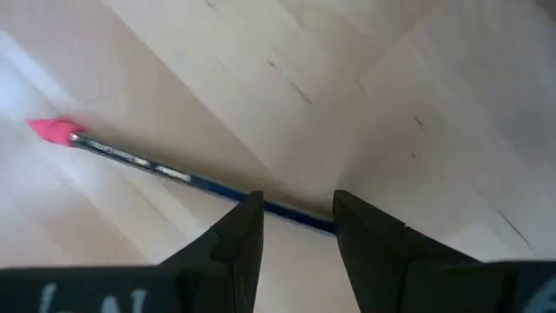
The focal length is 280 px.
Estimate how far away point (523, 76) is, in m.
0.080
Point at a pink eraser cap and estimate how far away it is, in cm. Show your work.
Location: (55, 129)
Edge pixels: (52, 142), (57, 118)
Size in the image = sqrt((57 - 52)^2 + (142 - 118)^2) = 25 px
Physical size ≈ 1.2 cm
Depth = focal length * physical size / size in the image = 280 * 1.2 / 25 = 13.4 cm
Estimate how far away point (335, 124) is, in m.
0.101
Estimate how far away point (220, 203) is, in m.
0.129
